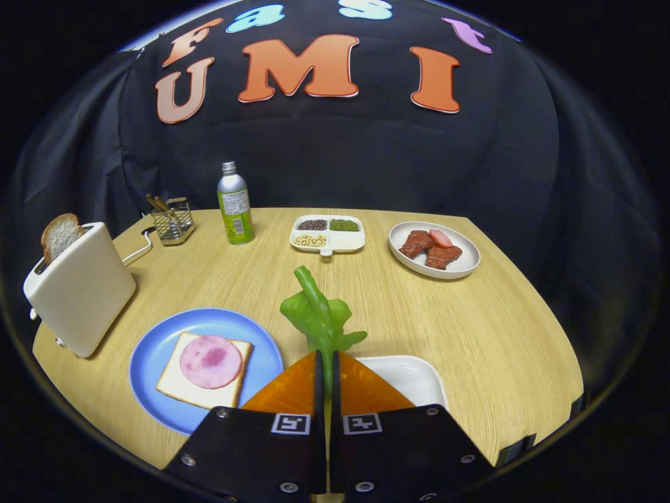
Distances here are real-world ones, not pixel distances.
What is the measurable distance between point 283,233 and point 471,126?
69.0 cm

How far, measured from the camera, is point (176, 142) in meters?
0.629

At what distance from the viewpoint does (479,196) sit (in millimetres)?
660

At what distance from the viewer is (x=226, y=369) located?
19.4 cm

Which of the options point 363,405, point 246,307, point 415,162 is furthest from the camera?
point 415,162

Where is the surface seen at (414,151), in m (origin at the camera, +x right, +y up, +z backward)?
(0.241, 0.347, -0.604)

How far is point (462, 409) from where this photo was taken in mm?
167

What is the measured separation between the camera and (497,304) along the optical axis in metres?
0.326

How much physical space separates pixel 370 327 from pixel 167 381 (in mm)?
276

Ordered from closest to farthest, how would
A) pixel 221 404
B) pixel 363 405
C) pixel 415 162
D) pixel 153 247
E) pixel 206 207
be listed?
pixel 363 405, pixel 221 404, pixel 153 247, pixel 415 162, pixel 206 207

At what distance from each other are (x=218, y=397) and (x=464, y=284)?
43.3cm

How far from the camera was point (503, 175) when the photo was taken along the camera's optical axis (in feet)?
1.929

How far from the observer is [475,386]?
194 millimetres

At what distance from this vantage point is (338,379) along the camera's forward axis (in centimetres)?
10.2

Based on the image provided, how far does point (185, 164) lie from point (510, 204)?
1230 mm

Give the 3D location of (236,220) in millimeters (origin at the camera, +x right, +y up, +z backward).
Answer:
(-204, 76, -444)

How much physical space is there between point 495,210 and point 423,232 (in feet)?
1.406

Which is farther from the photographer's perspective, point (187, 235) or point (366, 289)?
point (187, 235)

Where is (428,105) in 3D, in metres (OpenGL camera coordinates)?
(0.280, 0.500, -0.502)

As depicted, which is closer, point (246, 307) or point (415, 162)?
point (246, 307)

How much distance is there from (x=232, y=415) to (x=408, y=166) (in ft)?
2.416

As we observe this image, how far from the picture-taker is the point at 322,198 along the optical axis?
72.2cm

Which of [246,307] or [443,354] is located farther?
[246,307]
